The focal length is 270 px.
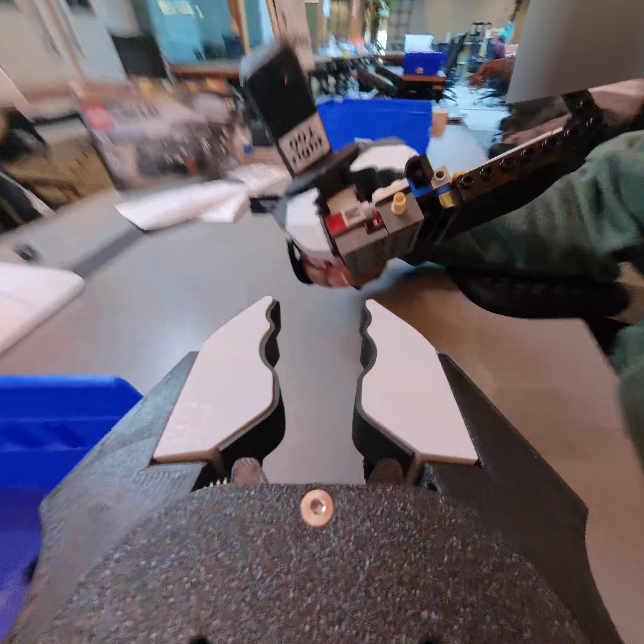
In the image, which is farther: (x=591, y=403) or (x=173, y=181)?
(x=173, y=181)

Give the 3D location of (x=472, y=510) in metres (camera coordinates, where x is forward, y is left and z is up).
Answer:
(0.052, -0.029, -0.037)

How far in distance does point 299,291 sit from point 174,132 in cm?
44.3

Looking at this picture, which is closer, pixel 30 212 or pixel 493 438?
pixel 493 438

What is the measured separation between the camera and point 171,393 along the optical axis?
7.6cm

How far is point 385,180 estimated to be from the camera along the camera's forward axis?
16.4 centimetres

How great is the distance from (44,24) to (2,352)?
5.736 metres

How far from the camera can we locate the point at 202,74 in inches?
102.93

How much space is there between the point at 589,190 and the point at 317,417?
341 mm

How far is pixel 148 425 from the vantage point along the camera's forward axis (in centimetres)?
6.7

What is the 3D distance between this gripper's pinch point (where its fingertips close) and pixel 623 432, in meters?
0.249

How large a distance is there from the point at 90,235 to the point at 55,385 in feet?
1.331

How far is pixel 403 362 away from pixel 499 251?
0.922 ft

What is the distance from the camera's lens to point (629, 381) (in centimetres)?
21.1

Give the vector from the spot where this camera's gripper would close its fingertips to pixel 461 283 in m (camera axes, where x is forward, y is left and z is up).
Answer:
(0.176, -0.166, 0.036)

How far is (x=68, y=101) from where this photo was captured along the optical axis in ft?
6.589

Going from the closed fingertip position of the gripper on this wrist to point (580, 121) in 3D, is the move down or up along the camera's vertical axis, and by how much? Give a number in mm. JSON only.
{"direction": "up", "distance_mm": 68}

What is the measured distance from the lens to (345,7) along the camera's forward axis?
4.778 metres

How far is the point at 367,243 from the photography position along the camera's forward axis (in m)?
0.122

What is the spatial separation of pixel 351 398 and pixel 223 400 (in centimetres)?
16.2

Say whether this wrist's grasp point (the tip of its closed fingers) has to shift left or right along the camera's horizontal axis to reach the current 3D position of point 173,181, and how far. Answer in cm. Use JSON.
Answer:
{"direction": "left", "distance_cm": 30.4}

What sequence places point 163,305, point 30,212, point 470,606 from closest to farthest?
point 470,606, point 163,305, point 30,212

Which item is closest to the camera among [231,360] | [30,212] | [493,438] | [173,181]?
[493,438]

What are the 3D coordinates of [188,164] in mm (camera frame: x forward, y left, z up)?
(553, 273, 322)

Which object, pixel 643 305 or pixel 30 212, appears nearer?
pixel 643 305

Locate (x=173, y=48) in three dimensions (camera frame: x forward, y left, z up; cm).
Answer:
(444.1, 243.4, 449.0)

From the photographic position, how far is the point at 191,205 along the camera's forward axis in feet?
1.422
